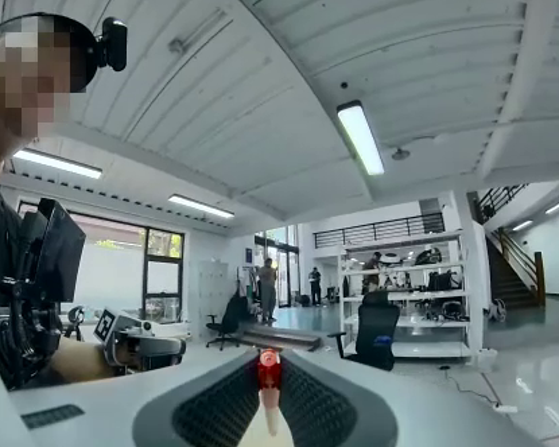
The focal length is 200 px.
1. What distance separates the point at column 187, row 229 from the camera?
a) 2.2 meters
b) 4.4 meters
b
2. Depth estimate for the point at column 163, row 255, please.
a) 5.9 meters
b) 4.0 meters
b
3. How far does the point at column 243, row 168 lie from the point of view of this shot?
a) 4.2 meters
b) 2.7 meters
b
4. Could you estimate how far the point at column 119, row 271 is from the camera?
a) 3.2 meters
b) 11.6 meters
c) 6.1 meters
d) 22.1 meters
a
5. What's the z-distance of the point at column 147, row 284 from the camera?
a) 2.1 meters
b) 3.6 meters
b
